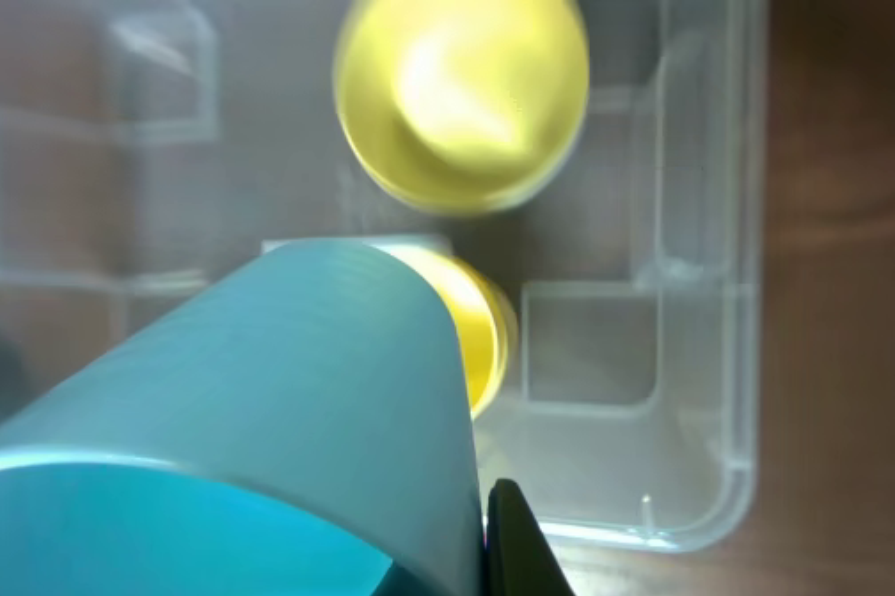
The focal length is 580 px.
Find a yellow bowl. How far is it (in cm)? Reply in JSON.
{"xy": [462, 71], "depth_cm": 28.8}
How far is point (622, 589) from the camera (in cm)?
32.8
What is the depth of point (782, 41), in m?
0.295
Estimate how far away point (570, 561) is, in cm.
33.4
